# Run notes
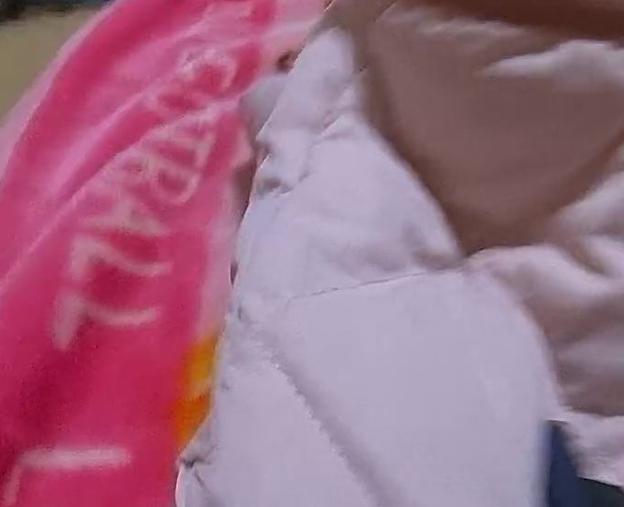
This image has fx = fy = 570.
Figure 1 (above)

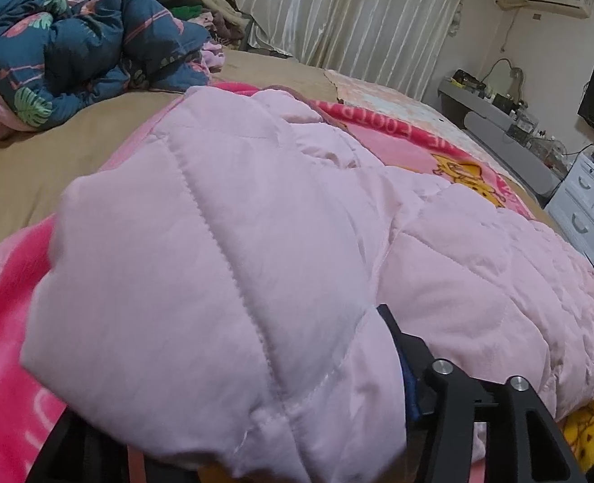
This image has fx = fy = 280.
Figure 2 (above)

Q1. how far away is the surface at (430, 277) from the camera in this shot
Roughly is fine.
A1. 13 centimetres

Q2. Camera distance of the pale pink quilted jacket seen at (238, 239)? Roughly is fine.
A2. 7 centimetres

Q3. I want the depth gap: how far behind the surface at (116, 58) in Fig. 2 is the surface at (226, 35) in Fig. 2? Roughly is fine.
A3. 123 centimetres

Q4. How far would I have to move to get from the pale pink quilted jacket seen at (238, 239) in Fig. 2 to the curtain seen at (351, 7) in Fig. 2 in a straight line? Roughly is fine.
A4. 285 centimetres

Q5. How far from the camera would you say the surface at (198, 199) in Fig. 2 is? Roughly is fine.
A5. 8 centimetres

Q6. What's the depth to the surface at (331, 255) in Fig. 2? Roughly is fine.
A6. 9 centimetres

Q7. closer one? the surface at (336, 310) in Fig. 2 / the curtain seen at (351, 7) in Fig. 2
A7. the surface at (336, 310) in Fig. 2

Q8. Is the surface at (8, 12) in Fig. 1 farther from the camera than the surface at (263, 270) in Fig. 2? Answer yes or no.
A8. yes

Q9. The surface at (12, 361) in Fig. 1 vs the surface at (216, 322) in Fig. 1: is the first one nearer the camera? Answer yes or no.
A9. yes

